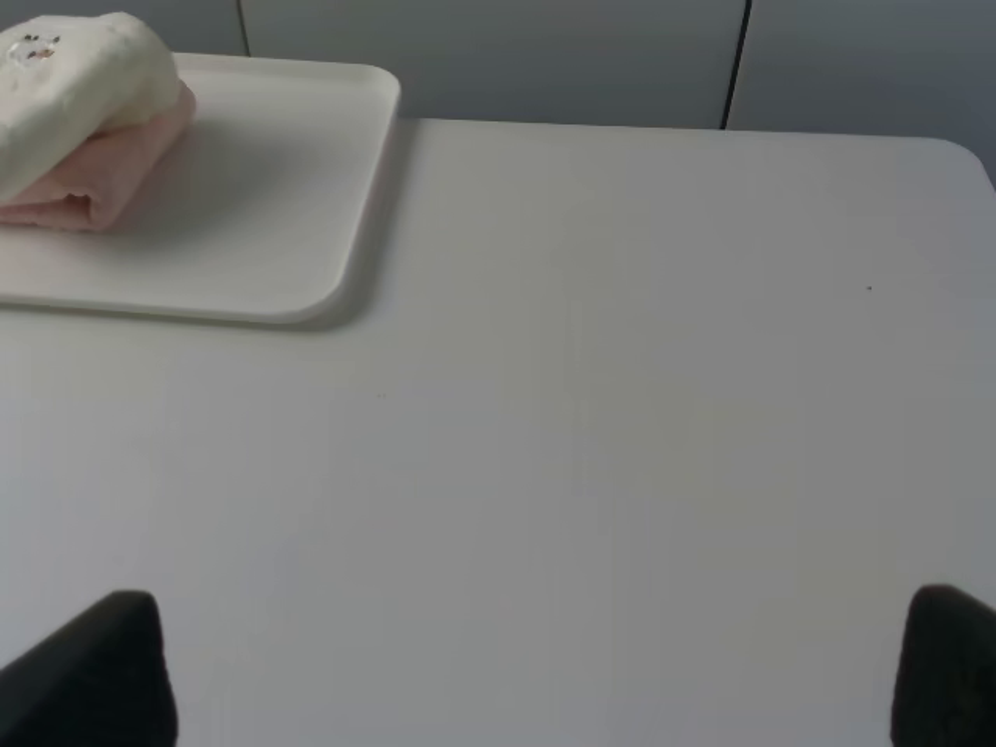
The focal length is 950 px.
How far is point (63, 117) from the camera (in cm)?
48.1
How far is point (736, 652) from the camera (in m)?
0.389
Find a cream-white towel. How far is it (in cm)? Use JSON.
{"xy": [72, 84], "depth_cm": 48.8}
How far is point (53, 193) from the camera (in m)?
0.506
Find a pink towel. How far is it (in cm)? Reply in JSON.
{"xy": [109, 171], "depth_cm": 52.0}
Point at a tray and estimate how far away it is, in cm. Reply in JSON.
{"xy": [296, 203], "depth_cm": 57.6}
